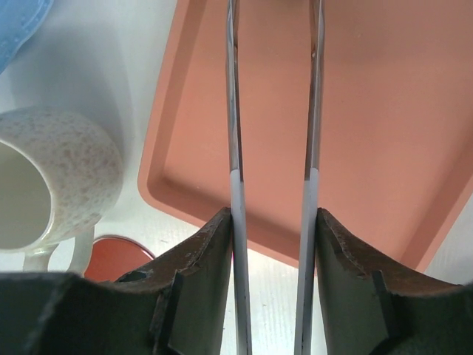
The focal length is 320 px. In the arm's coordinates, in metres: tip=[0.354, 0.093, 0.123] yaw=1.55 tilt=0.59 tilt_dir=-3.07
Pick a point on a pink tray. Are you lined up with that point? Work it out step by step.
Pink tray: pixel (437, 64)
Spot straight below the gripper: (283, 160)
Offset right in the image: about 0.107 m
Offset up in the image: about 0.070 m
Image right, in the arm's axes = (cos(yaw), sin(yaw)) = (cos(1.55), sin(1.55)) = (0.021, 1.000)
Image up, in the arm's axes = (-sin(yaw), cos(yaw)) = (-1.000, 0.021)
Move = offset right * image right + offset up * image up = 0.107 * (0.021, 1.000) + 0.070 * (-1.000, 0.021) = (-0.068, 0.108) m
Goal = tip + move = (0.354, 0.093) + (-0.068, 0.108) = (0.286, 0.201) m
Distance to move = sqrt((-0.068)^2 + 0.108^2) = 0.128 m
Lined up (within 0.02 m)? 0.128 >= 0.02, so no
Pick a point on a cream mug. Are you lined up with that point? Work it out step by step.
Cream mug: pixel (41, 158)
Spot straight below the gripper: (283, 160)
Offset right in the image: about -0.138 m
Offset up in the image: about 0.016 m
Image right, in the arm's axes = (cos(yaw), sin(yaw)) = (cos(1.55), sin(1.55)) = (0.021, 1.000)
Image up, in the arm's axes = (-sin(yaw), cos(yaw)) = (-1.000, 0.021)
Move = offset right * image right + offset up * image up = -0.138 * (0.021, 1.000) + 0.016 * (-1.000, 0.021) = (-0.019, -0.138) m
Goal = tip + move = (0.354, 0.093) + (-0.019, -0.138) = (0.335, -0.045) m
Distance to move = sqrt((-0.019)^2 + (-0.138)^2) = 0.139 m
Lined up (within 0.02 m)? 0.139 >= 0.02, so no
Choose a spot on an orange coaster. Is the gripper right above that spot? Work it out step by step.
Orange coaster: pixel (120, 255)
Spot straight below the gripper: (283, 160)
Offset right in the image: about -0.151 m
Offset up in the image: about -0.096 m
Image right, in the arm's axes = (cos(yaw), sin(yaw)) = (cos(1.55), sin(1.55)) = (0.021, 1.000)
Image up, in the arm's axes = (-sin(yaw), cos(yaw)) = (-1.000, 0.021)
Move = offset right * image right + offset up * image up = -0.151 * (0.021, 1.000) + (-0.096) * (-1.000, 0.021) = (0.093, -0.153) m
Goal = tip + move = (0.354, 0.093) + (0.093, -0.153) = (0.447, -0.060) m
Distance to move = sqrt(0.093^2 + (-0.153)^2) = 0.179 m
Lined up (within 0.02 m)? 0.179 >= 0.02, so no
